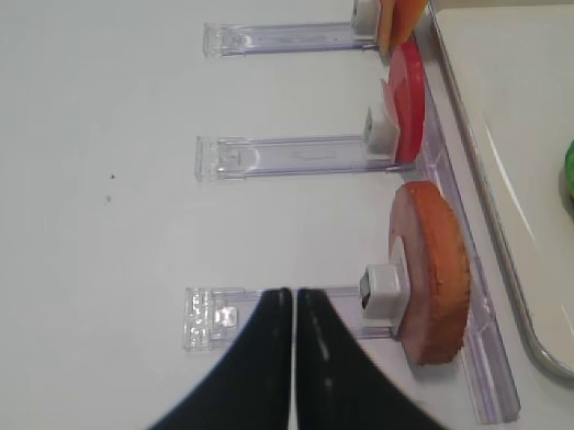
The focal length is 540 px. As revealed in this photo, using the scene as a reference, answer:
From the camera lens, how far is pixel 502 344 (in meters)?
0.27

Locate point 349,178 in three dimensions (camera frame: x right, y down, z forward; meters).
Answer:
(0.037, -0.022, 0.320)

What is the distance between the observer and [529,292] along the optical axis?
0.28m

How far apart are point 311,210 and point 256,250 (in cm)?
4.0

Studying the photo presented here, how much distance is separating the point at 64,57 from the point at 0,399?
242 mm

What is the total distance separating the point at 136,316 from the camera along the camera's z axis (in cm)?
27.9

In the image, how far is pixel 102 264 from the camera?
296 mm

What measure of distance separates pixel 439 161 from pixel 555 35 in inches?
6.04

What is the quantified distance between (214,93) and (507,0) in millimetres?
235

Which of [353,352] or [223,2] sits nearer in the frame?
[353,352]

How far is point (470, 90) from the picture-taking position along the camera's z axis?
1.177ft

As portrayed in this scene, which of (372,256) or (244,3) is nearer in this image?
(372,256)

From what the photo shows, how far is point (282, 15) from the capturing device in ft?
1.33

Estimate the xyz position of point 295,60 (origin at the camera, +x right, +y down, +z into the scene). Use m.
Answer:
(0.006, -0.110, 0.378)

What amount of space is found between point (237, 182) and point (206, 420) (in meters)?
0.26

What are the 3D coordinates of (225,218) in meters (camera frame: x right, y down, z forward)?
(-0.035, 0.002, 0.308)

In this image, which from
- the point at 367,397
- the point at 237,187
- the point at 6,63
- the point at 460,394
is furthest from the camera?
the point at 6,63

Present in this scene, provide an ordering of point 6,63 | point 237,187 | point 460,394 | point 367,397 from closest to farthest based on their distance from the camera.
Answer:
point 367,397, point 460,394, point 237,187, point 6,63

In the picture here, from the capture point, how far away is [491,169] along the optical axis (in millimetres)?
322

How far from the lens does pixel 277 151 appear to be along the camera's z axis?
333 millimetres

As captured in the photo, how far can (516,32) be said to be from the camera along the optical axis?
1.275 feet

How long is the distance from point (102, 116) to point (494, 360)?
0.28 metres
